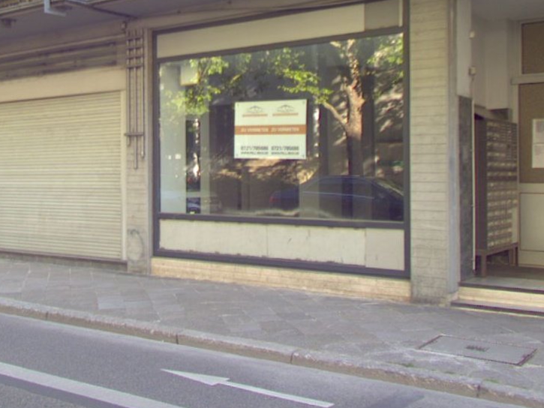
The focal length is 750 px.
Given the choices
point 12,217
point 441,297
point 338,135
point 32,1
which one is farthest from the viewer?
point 338,135

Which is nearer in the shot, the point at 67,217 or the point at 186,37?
the point at 186,37

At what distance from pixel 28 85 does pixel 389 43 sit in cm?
567

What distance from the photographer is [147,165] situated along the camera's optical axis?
33.8ft

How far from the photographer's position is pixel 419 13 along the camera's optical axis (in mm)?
8363

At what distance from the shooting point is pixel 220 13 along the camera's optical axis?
9.55 m

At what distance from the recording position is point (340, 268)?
9043mm

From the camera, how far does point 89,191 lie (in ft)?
36.1

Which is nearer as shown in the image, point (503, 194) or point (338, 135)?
point (503, 194)

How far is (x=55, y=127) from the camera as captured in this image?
37.1ft

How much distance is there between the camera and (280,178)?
2080 cm

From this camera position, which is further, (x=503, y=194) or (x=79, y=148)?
(x=79, y=148)

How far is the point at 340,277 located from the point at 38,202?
203 inches

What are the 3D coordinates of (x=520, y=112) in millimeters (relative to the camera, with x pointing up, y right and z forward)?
(1157, 3077, 10381)

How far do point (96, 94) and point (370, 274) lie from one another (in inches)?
187

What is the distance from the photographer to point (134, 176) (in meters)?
10.4

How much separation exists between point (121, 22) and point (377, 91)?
25.4 feet

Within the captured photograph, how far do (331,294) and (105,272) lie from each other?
341cm

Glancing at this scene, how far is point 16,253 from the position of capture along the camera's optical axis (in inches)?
459

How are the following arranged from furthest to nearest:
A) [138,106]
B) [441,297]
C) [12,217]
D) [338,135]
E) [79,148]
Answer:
1. [338,135]
2. [12,217]
3. [79,148]
4. [138,106]
5. [441,297]

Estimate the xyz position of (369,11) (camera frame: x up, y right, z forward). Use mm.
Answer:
(2109, 1058, 8729)

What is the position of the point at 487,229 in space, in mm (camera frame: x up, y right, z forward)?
(-269, 2326, 9063)

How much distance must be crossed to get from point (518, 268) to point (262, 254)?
121 inches
